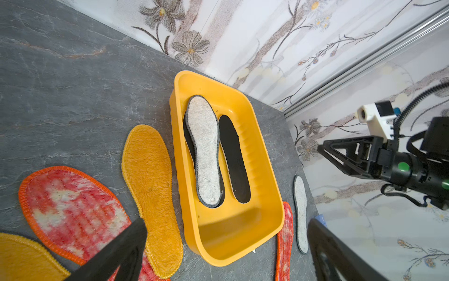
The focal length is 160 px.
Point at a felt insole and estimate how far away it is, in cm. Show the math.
Location: (229, 142)
Edges: (223, 115), (245, 202)
Size in the image = sqrt((245 - 223)^2 + (202 - 115)^2) = 90 px
Physical size: about 22.9 cm
Depth = focal length * physical size / size in the image = 160 * 22.9 / 90 = 40.7 cm
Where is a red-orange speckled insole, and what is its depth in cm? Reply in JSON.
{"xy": [286, 235], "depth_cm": 44.3}
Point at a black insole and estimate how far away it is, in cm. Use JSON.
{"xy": [189, 141], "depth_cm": 33.6}
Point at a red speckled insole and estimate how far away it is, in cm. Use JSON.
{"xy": [75, 215], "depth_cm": 19.5}
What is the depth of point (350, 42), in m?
0.571
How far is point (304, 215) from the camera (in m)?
0.553
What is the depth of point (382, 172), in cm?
25.3
